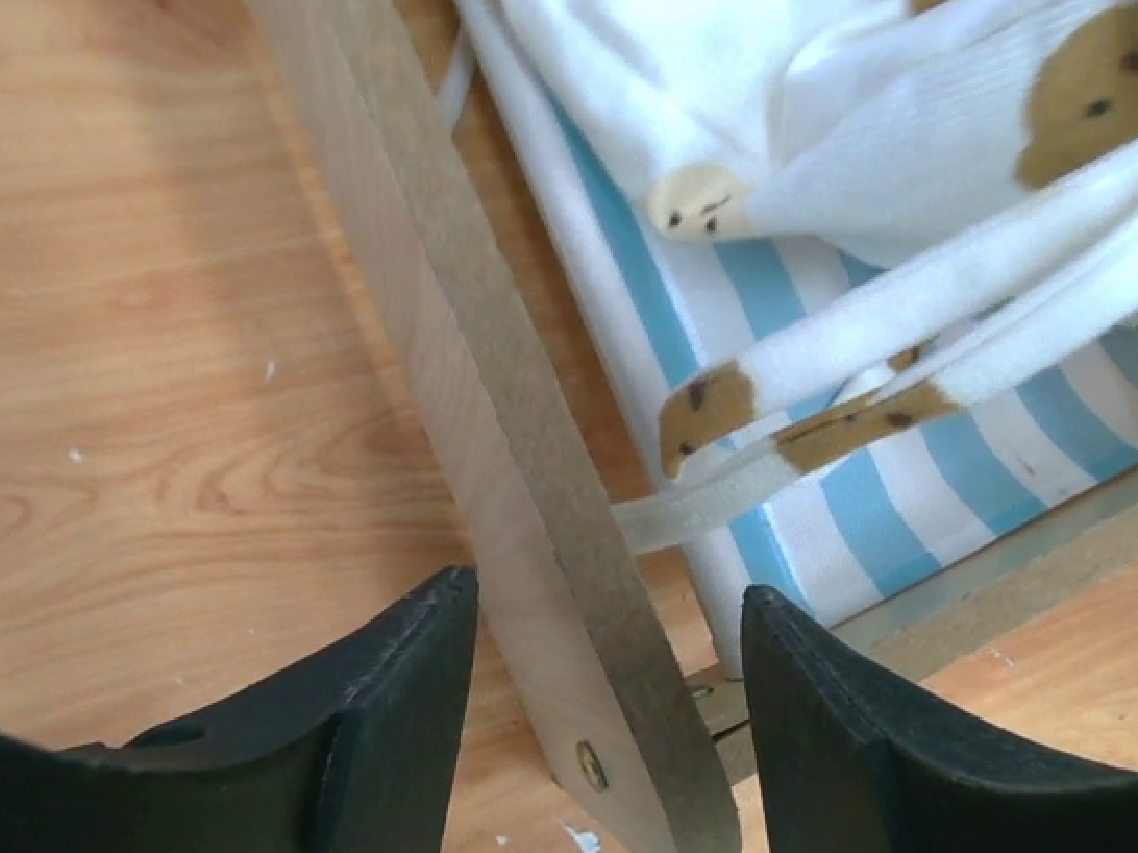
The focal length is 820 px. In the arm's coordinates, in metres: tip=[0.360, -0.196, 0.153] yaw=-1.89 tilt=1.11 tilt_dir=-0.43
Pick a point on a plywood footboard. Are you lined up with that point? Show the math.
Plywood footboard: pixel (572, 620)
Where the gripper would land if lowered straight down: (606, 594)
Offset right in the picture ~ -0.008 m
Offset up in the picture ~ -0.006 m
Picture right, in the arm's axes = (cos(yaw), sin(yaw)) = (cos(-1.89), sin(-1.89)) = (-0.314, -0.949)
Picture up, in the arm's axes = (-sin(yaw), cos(yaw)) = (0.949, -0.314)
Move = offset right * picture right + offset up * picture up = -0.008 * (-0.314, -0.949) + (-0.006) * (0.949, -0.314) = (-0.003, 0.009) m
New position = tip + move = (0.360, -0.196) + (-0.003, 0.009) = (0.357, -0.187) m
Distance to move = sqrt((-0.003)**2 + 0.009**2) = 0.009 m
Lined up (within 0.02 m)? 0.009 < 0.02, so yes
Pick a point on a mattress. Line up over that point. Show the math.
Mattress: pixel (916, 501)
Where the gripper would land if lowered straight down: (606, 594)
Offset right in the picture ~ 0.097 m
Offset up in the picture ~ 0.034 m
Picture right, in the arm's axes = (cos(yaw), sin(yaw)) = (cos(-1.89), sin(-1.89)) = (-0.314, -0.949)
Picture up, in the arm's axes = (-sin(yaw), cos(yaw)) = (0.949, -0.314)
Move = offset right * picture right + offset up * picture up = 0.097 * (-0.314, -0.949) + 0.034 * (0.949, -0.314) = (0.002, -0.103) m
New position = tip + move = (0.360, -0.196) + (0.002, -0.103) = (0.362, -0.299) m
Distance to move = sqrt(0.002**2 + (-0.103)**2) = 0.103 m
Already lined up (within 0.02 m)? 0.103 >= 0.02, so no
